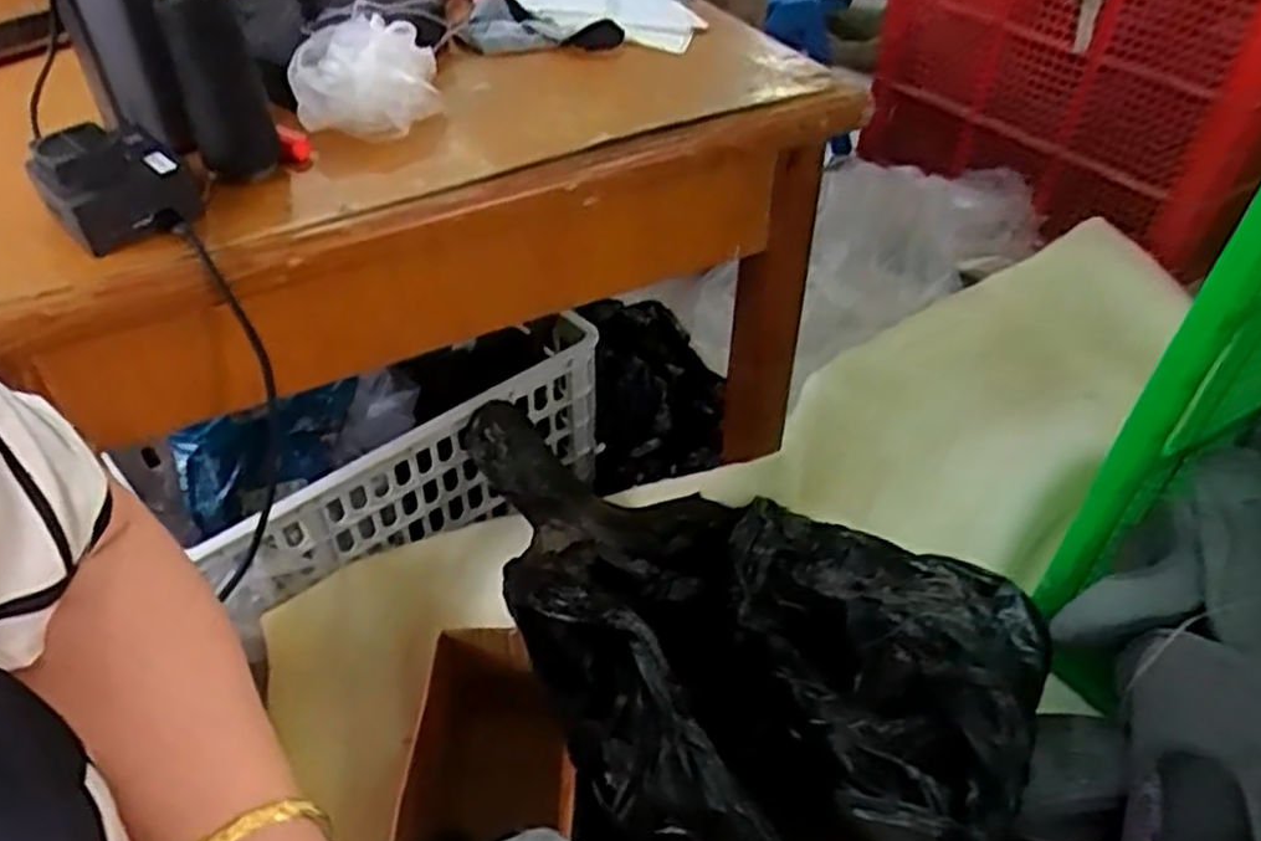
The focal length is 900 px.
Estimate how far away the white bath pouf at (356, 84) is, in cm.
60.0
